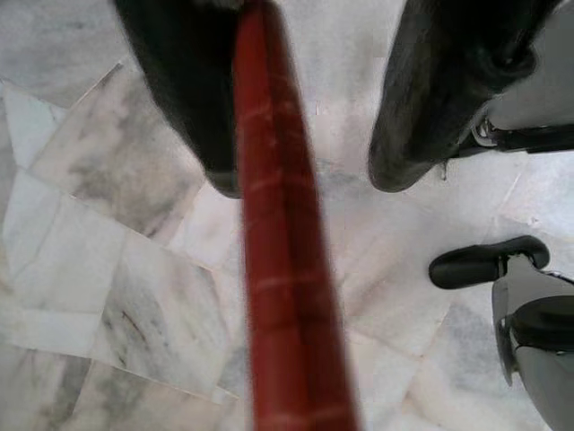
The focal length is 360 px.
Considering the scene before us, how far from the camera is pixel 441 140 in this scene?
0.07m

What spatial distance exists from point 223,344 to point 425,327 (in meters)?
0.38

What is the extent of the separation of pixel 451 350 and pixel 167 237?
55.9 centimetres

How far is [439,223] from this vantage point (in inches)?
22.97

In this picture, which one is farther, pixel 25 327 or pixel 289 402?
pixel 25 327

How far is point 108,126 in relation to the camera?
2.262 ft

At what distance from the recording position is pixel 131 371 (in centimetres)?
76.7

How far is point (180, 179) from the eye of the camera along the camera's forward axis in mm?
676

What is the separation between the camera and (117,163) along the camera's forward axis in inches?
27.48

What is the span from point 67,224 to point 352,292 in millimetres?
601

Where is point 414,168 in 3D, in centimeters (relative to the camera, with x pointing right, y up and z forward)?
(2.8, 1.2, 8.0)

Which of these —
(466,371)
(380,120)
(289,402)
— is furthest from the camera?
(466,371)

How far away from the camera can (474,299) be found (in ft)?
1.93

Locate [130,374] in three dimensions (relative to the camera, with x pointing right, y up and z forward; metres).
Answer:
(-0.342, -0.332, 0.769)

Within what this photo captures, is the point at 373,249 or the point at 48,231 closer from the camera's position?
the point at 373,249

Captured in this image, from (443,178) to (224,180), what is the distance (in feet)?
1.84

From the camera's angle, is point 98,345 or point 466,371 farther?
point 98,345

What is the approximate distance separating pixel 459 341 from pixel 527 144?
0.45 meters

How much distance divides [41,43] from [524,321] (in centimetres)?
89.0

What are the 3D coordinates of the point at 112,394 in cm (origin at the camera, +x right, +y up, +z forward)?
(-39.2, -38.6, 79.0)

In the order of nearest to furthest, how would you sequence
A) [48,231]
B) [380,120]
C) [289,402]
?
[289,402], [380,120], [48,231]

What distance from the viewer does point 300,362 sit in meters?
0.05

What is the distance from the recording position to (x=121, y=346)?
76.3 cm
